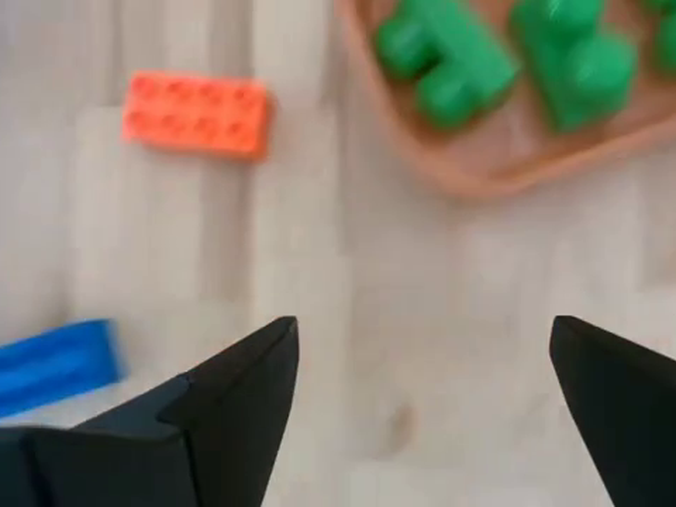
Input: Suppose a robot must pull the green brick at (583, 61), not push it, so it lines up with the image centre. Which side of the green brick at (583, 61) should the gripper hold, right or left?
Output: left
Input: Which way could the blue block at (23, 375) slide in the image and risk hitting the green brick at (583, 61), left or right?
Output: right
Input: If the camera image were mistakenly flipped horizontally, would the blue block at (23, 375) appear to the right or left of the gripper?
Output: right
